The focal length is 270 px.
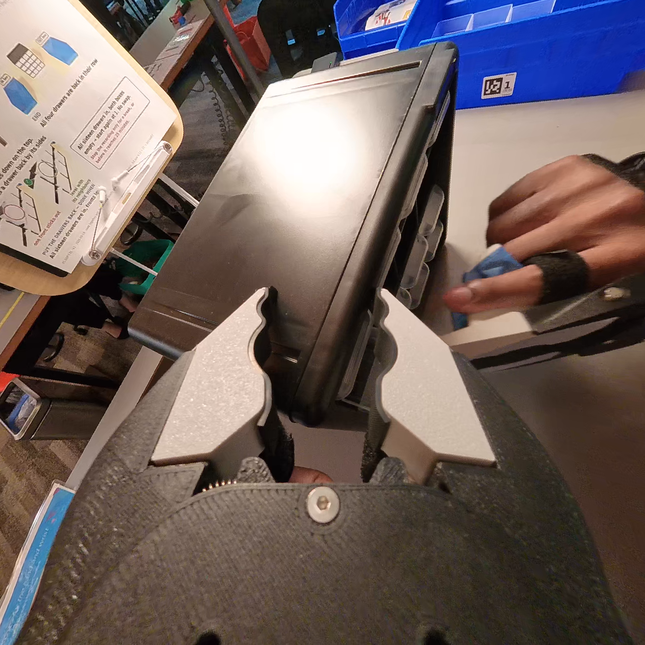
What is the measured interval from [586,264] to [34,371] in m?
2.045

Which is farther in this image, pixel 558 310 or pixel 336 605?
pixel 558 310

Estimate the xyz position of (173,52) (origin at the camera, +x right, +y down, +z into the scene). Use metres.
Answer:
(-0.803, -1.454, 1.458)

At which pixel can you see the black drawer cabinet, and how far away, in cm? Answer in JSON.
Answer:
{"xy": [297, 209], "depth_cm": 17.2}

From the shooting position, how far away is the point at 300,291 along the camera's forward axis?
14.7 centimetres

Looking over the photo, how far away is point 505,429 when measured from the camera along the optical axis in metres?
0.068

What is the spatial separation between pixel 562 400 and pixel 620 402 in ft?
0.139

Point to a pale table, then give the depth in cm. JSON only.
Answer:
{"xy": [523, 146], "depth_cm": 37.4}

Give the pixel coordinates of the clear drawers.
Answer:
[424,251]

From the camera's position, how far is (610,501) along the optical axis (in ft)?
0.733

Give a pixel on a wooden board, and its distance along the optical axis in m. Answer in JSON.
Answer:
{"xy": [174, 133], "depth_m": 0.424}

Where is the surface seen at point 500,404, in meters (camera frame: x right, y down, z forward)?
(0.049, 0.022, 0.074)

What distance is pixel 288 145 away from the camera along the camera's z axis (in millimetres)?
200

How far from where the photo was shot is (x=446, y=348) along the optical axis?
94 mm

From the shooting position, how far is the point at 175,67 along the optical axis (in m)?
1.400

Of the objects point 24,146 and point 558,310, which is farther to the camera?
point 24,146

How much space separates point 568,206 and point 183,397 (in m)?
0.206

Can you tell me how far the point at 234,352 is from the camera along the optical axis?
0.305ft

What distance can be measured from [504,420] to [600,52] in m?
0.514

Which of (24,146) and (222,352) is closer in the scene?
(222,352)

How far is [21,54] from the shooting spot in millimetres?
296
